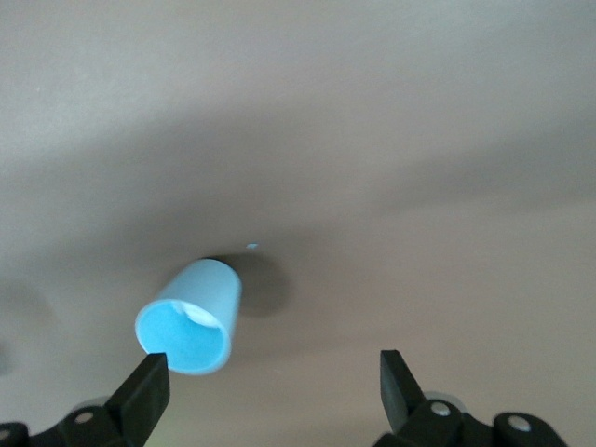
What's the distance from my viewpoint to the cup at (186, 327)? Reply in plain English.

It's roughly 12.3 in from the lens.

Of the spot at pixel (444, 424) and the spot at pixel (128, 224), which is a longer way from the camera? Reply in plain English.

Probably the spot at pixel (128, 224).

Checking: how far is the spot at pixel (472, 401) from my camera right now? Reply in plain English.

About 15.4 in from the camera.

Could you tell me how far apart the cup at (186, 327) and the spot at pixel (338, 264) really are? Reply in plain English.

Approximately 5.8 in.

